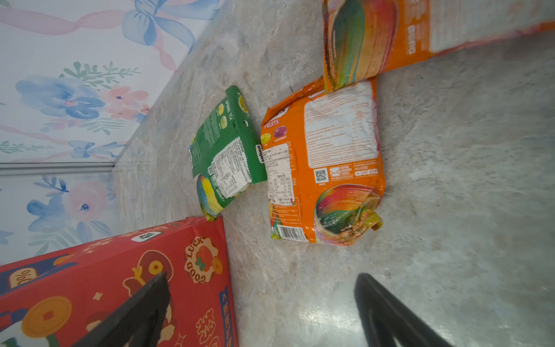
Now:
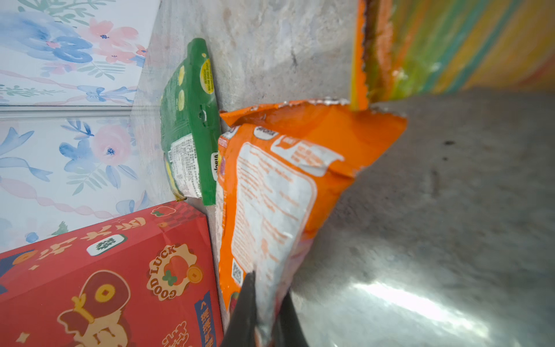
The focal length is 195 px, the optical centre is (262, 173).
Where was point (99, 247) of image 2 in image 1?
[142, 237]
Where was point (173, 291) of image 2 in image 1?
[203, 277]
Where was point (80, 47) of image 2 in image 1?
[93, 105]
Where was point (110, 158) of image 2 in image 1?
[83, 214]
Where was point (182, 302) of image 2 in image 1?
[210, 289]
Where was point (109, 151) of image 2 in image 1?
[83, 207]
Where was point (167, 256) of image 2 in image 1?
[197, 245]
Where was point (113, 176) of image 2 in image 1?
[84, 233]
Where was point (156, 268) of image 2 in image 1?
[190, 253]
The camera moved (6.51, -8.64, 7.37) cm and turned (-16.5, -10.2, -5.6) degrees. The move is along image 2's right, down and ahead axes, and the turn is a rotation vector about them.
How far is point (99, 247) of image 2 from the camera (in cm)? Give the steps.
Match in image 1: (142, 237)
Lens distortion: small
With the camera's turn undone = (142, 237) rotated by (16.5, 10.2, 5.6) degrees = (187, 167)
Shift in x = 187 − 99 = 88 px
Pixels from centre = 187 − 262 = -75 px
Depth = (focal length × move right − pixels from centre × move ahead) ÷ shift = (195 × 6.51 − (-75) × 7.37) ÷ 88 = (1269.45 − (-552.75)) ÷ 88 = 1822.2 ÷ 88 = 20.7 cm
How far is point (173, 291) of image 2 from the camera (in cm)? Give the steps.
Match in image 1: (203, 277)
Lens distortion: small, but non-square pixels can throw off triangulation
Estimated depth ≈ 22.6 cm
